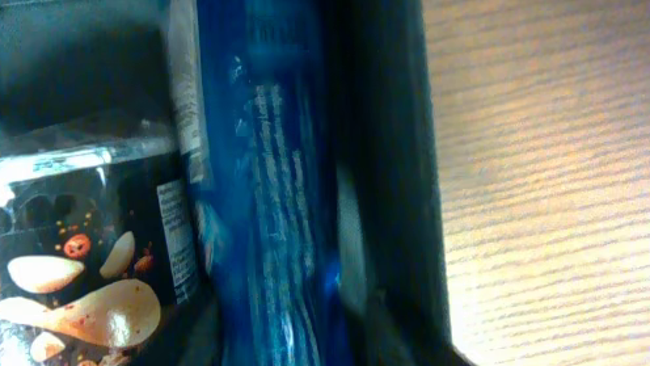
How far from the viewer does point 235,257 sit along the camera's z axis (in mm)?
90

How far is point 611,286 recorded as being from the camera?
0.555ft

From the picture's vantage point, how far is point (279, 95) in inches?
3.53

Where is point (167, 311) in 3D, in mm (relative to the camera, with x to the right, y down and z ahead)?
(-36, 29, 95)

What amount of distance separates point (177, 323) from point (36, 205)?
0.130ft

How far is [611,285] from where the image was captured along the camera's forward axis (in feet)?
0.554

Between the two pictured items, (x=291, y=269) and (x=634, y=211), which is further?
(x=634, y=211)

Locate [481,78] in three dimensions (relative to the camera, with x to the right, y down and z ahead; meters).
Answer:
(0.055, -0.037, 0.152)

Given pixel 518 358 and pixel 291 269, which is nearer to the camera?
pixel 291 269

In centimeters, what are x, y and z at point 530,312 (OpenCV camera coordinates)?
(7.6, 4.8, 16.7)

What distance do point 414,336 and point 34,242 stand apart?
0.252 feet

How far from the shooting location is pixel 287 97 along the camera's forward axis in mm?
90

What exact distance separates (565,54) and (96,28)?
16.1cm

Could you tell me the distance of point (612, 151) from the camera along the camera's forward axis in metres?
0.161

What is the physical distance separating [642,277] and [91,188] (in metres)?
0.190

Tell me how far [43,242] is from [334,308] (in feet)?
0.209

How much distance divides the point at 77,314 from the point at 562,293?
0.533ft

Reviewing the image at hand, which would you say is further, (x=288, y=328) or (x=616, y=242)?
(x=616, y=242)

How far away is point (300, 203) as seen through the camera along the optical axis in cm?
9.2

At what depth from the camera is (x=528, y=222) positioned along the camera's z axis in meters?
0.162

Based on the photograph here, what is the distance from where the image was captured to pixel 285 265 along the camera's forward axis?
0.091m
